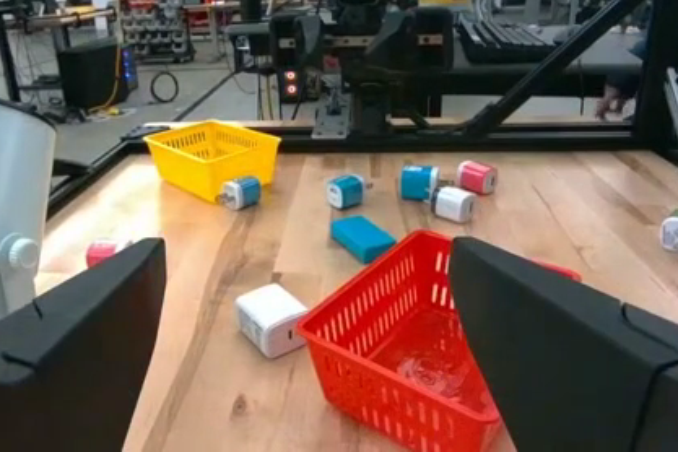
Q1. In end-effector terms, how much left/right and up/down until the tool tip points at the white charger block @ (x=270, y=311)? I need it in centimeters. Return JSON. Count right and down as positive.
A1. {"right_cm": -0.6, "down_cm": 16.3}

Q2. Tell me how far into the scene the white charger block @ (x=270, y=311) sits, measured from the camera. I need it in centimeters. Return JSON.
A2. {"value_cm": 36.2}

